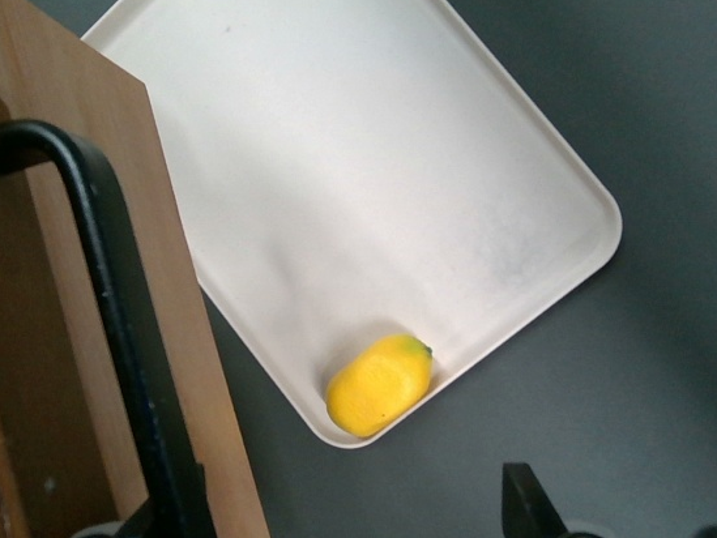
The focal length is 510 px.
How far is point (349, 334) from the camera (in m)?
0.381
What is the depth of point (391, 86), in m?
0.368
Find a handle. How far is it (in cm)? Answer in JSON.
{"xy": [16, 145], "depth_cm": 11.5}
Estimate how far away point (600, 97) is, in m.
0.348
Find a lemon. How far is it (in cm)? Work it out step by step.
Location: (384, 380)
Endpoints: (334, 422), (426, 347)
Apparent size = sqrt((426 - 334)**2 + (422 - 347)**2) = 119 px
Physical size ~ 8.2 cm
Distance from the camera = focal length * physical size / apparent size = 510 * 8.2 / 119 = 35.1 cm
